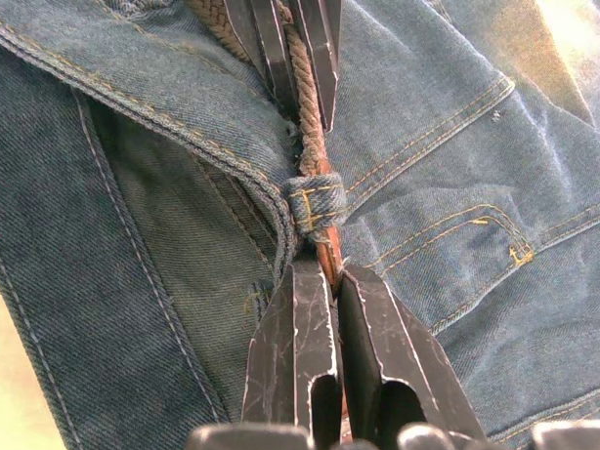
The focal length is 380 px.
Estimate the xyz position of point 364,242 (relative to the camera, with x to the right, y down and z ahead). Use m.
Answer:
(0.027, 0.007, 0.160)

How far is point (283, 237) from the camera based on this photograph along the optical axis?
0.099m

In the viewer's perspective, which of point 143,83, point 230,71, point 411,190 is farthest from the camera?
point 411,190

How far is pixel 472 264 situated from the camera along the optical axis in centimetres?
17.9

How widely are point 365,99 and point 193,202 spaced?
3.94 inches

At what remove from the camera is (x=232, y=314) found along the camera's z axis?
132mm

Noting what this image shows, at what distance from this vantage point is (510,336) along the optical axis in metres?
0.180

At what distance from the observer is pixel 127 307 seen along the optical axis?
0.125 meters

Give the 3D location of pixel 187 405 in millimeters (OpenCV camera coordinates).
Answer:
(-35, 56, 119)

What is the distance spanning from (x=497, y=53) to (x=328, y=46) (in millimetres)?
171

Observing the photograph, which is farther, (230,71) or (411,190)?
(411,190)

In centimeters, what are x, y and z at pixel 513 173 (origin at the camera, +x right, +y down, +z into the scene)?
(11.6, -2.8, 20.5)

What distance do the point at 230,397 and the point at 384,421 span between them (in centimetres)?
7.5

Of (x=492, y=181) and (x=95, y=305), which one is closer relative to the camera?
(x=95, y=305)

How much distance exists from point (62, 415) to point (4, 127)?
9.2cm

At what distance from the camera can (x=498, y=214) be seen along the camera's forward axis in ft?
0.636

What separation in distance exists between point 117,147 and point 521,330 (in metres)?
0.196

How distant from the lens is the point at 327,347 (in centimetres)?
6.4

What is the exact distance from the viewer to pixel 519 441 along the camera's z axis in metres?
0.169

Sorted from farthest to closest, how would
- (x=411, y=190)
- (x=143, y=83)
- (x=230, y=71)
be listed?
(x=411, y=190) → (x=230, y=71) → (x=143, y=83)

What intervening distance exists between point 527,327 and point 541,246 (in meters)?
0.045

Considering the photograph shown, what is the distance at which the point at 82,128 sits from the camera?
0.133 meters

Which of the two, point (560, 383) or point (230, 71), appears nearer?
point (230, 71)
